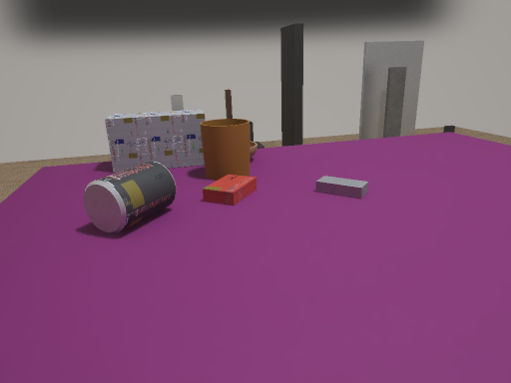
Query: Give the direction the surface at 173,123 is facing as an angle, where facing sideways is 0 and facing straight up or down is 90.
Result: 0°
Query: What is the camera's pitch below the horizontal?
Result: 19°
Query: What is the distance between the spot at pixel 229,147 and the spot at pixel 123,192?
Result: 255 millimeters
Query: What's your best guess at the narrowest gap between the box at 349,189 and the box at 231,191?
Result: 102 millimeters
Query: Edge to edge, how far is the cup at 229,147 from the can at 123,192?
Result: 146 millimeters
